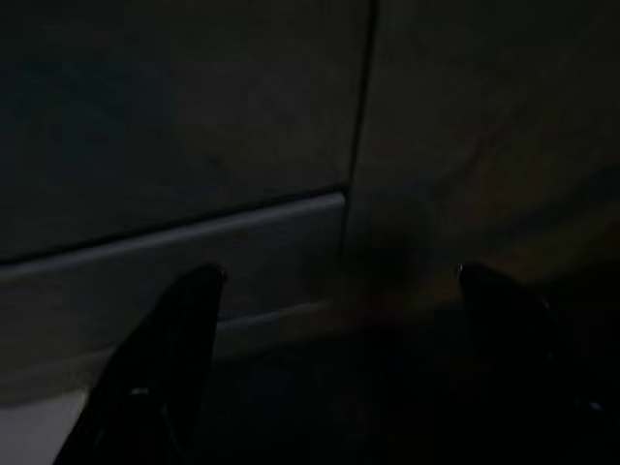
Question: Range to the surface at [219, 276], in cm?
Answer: about 10.3 centimetres

